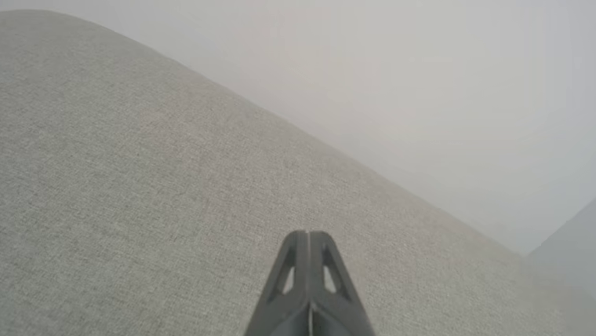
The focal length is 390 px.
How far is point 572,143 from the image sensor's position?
683 mm

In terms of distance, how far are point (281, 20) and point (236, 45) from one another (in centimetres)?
9.3

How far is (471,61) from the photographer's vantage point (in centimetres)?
64.2

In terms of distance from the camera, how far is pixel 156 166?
0.292m

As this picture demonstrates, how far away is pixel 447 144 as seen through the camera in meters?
0.722

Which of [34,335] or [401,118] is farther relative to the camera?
[401,118]

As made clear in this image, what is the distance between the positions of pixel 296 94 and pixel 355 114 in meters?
0.116

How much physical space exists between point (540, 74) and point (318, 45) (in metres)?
0.378

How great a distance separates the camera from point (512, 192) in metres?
0.750

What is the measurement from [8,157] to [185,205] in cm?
11.0

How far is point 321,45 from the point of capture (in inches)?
26.53

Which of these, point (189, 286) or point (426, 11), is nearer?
point (189, 286)

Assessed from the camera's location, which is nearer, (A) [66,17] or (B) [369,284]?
(B) [369,284]

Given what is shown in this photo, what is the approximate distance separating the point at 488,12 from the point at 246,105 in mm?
422

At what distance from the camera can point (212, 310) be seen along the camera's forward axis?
0.218 m

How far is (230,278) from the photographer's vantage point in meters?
0.240

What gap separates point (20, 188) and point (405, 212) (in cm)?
34.4

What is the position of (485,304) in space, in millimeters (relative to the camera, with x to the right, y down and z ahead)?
(174, 128, 347)

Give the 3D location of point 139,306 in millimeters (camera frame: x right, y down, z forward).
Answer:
(-84, 73, 203)

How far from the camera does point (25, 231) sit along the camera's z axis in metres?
0.207

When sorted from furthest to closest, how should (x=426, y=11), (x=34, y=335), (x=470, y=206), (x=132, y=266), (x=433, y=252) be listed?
1. (x=470, y=206)
2. (x=426, y=11)
3. (x=433, y=252)
4. (x=132, y=266)
5. (x=34, y=335)

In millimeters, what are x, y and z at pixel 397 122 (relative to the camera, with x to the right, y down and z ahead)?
(185, -83, 718)

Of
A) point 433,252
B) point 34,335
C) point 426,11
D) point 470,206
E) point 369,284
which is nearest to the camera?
point 34,335
